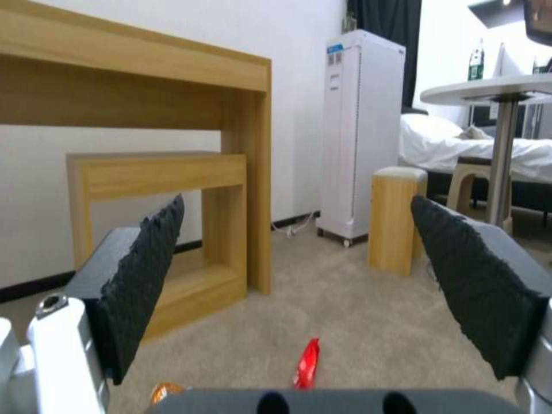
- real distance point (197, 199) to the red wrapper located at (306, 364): 114.3 centimeters
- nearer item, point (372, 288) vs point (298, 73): Point (372, 288)
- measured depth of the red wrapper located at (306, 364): 84.9 centimeters
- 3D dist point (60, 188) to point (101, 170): 66.5 centimeters
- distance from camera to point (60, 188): 128.4 centimeters
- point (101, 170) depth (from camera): 82.5 centimeters
